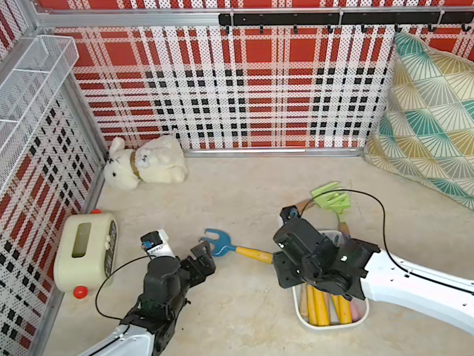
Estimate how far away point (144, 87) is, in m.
1.10
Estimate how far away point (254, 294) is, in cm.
93.4
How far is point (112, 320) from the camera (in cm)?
66.0
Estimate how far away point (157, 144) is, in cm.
112.3
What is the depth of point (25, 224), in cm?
89.7
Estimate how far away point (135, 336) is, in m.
0.60
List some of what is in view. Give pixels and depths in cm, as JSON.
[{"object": "cream toy radio", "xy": [85, 257], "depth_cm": 88.9}, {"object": "white plush dog toy", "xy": [162, 159], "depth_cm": 106.7}]
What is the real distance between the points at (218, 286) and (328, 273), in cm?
43.9
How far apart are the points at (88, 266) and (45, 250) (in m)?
0.18
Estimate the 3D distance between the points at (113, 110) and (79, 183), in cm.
24.1
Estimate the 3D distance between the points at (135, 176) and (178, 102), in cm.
25.2
